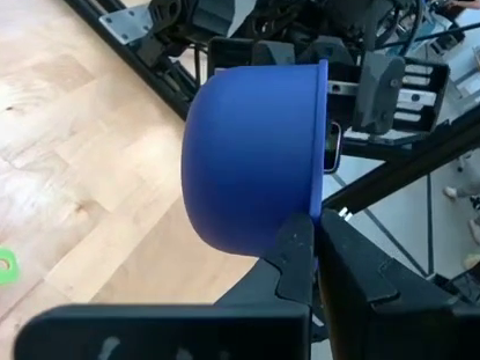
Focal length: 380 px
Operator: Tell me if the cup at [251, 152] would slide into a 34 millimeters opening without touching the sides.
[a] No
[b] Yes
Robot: a
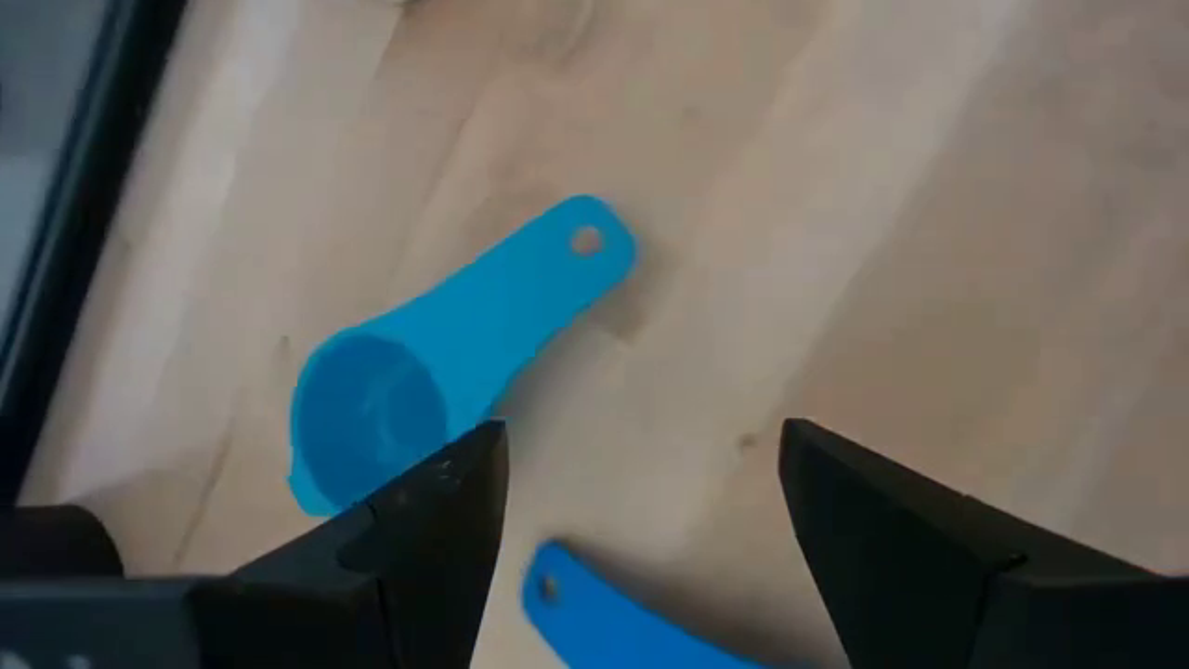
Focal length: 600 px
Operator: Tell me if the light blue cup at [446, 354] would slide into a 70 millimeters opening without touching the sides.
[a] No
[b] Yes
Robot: b
